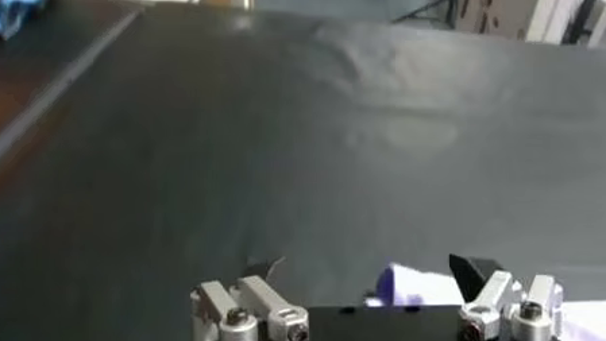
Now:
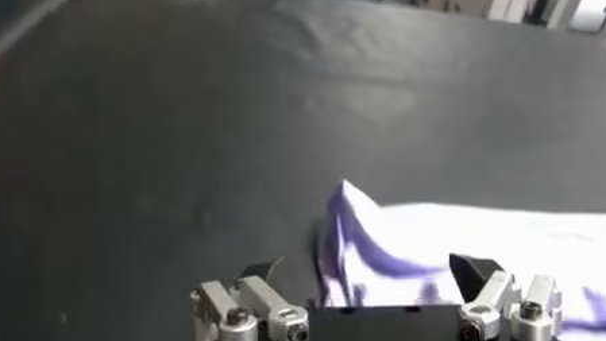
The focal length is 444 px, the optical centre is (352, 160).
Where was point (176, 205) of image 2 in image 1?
[221, 247]
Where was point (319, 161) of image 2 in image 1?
[360, 199]
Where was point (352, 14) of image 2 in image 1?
[392, 40]
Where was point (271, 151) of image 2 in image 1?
[313, 189]
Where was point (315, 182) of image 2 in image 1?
[357, 222]
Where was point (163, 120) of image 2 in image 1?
[209, 158]
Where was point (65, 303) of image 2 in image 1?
out of view
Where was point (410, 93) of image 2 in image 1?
[452, 124]
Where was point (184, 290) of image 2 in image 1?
hidden
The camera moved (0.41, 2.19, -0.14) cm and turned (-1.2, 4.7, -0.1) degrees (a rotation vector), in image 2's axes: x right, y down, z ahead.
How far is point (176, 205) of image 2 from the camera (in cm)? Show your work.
Same point in image 1: (221, 247)
Lens distortion: small
Without the rotation = (221, 247) rotated by (1.2, -4.7, 0.1) degrees = (181, 239)
Parallax in y = 239 - 205 = 34 px
Pixels from centre = 239 - 160 = 79 px
Depth = (focal length * move down - pixels from centre * move ahead) / parallax = (444 * 2.19 - 79 * (-0.14)) / 34 = (972.36 - (-11.06)) / 34 = 983.42 / 34 = 28.9 cm
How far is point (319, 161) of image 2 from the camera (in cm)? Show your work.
Same point in image 1: (360, 199)
Lens distortion: small
Without the rotation = (360, 199) rotated by (1.2, -4.7, 0.1) degrees = (323, 190)
Parallax in y = 190 - 161 = 29 px
Pixels from centre = 190 - 160 = 30 px
Depth = (focal length * move down - pixels from centre * move ahead) / parallax = (444 * 2.19 - 30 * (-0.14)) / 29 = (972.36 - (-4.2)) / 29 = 976.56 / 29 = 33.7 cm
